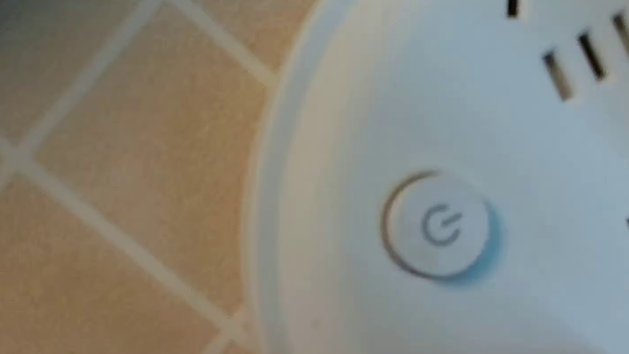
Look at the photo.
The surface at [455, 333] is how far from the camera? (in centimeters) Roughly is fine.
12
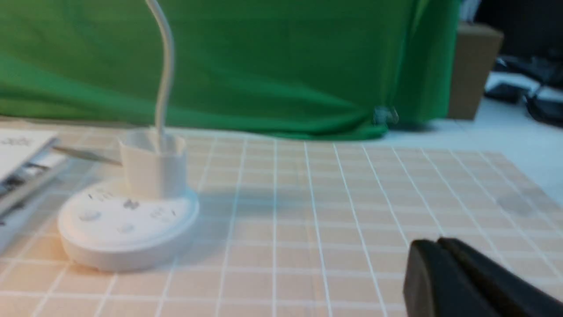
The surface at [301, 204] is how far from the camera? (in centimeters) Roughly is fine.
50
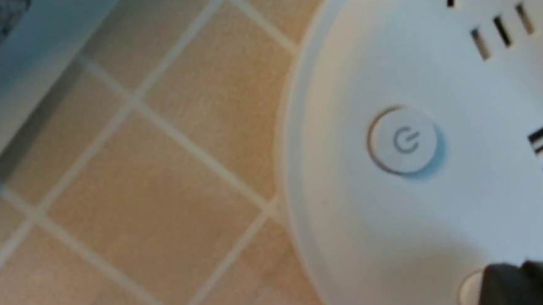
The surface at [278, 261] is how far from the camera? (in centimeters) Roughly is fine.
16
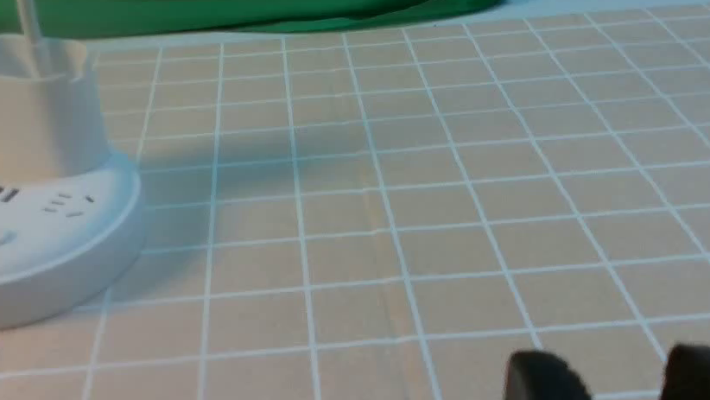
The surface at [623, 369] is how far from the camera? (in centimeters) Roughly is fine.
34
